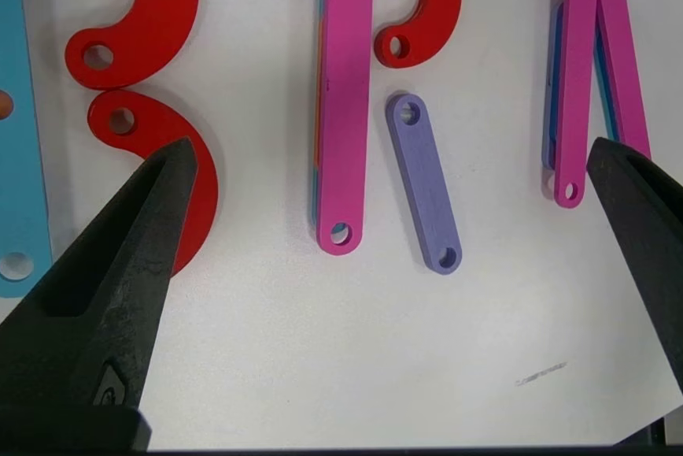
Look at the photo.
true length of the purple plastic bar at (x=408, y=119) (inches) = 3.4
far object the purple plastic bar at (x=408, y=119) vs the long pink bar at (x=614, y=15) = long pink bar
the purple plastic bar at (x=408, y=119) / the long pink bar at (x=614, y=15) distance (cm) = 13.5
